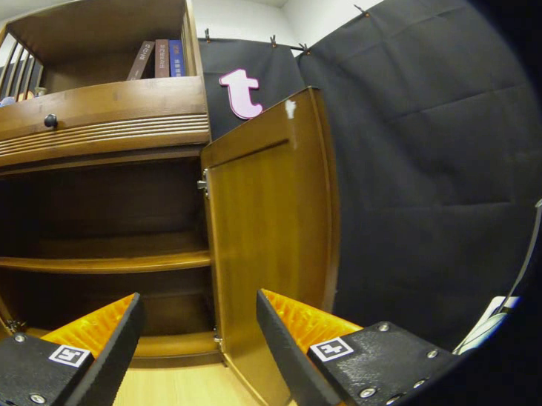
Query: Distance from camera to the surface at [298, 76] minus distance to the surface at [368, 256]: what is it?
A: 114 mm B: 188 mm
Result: B
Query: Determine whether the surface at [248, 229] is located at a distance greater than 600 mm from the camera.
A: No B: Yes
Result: A
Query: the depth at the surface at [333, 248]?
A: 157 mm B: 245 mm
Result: A
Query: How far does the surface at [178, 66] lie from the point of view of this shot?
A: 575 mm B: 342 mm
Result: A
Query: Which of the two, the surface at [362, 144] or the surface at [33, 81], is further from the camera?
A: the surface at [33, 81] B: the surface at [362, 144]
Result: B
